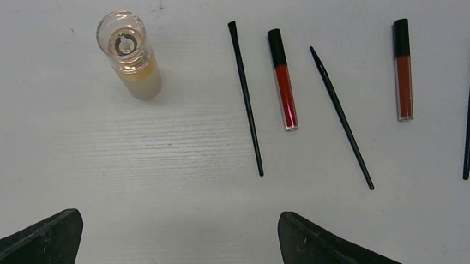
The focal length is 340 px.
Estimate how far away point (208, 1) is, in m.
0.348
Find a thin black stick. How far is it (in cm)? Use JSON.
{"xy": [232, 27], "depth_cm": 34.5}
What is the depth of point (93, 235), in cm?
34.2
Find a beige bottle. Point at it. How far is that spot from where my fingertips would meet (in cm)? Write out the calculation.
Where the fingertips would meet: at (179, 217), depth ≈ 14.9 cm
Beige bottle: at (122, 39), depth ≈ 23.6 cm
Ahead = object depth - fingertip depth = 23.6 - 14.9 = 8.7 cm
Right of the fingertips ≈ -4.4 cm
Down from the fingertips ≈ -11.5 cm
Straight-line distance = sqrt(ahead^2 + right^2 + down^2) = sqrt(8.7^2 + (-4.4)^2 + (-11.5)^2) = 15.1 cm
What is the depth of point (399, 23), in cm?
33.7
